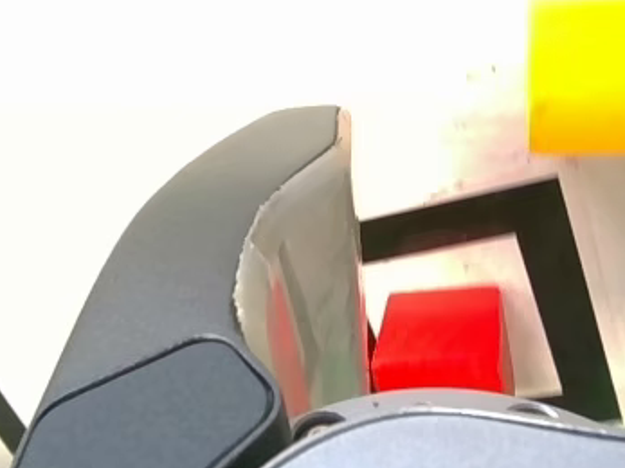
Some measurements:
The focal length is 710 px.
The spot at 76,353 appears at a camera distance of 7.8 cm.
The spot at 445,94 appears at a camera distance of 21.6 cm.
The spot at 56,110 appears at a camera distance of 25.5 cm.
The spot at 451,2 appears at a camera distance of 20.1 cm.
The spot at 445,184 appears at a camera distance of 23.1 cm.
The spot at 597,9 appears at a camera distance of 15.6 cm.
